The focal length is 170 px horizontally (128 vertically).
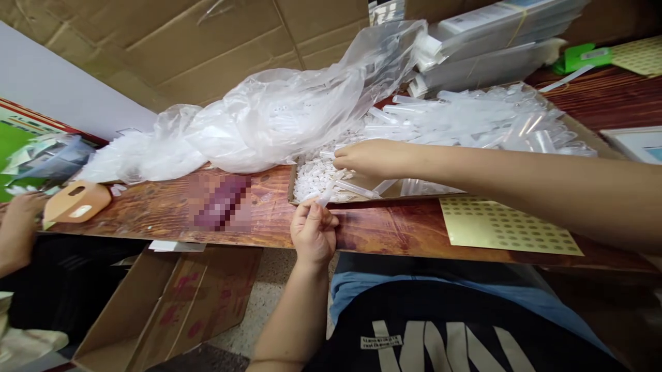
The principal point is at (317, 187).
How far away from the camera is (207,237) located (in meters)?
0.36

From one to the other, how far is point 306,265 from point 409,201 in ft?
0.69

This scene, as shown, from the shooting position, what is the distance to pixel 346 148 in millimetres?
233

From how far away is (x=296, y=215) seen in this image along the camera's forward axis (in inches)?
9.91

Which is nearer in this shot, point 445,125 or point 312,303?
point 312,303

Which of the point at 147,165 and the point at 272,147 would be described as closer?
the point at 272,147

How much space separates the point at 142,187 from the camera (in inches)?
22.50

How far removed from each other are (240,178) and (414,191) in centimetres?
36.7

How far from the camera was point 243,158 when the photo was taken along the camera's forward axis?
366 mm

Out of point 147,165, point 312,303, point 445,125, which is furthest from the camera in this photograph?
point 147,165

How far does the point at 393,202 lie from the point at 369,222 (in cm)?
6.2

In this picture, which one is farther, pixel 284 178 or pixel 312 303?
pixel 284 178

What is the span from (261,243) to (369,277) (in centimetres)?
24.8

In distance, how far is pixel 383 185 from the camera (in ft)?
0.95

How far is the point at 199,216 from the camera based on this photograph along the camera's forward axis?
424 mm

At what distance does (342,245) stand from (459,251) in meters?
0.16

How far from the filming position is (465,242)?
225 millimetres

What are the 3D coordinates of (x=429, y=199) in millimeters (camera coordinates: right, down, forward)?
(183, 25, 270)

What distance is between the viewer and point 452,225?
0.24m

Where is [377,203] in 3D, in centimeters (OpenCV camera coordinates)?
(10.2, 3.4, 28.4)

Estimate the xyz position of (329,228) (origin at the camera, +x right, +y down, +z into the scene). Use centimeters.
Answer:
(2.0, 8.7, 27.1)

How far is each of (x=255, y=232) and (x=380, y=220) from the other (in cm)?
24.2

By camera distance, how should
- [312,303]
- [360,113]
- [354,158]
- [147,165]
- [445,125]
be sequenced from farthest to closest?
1. [147,165]
2. [360,113]
3. [445,125]
4. [312,303]
5. [354,158]
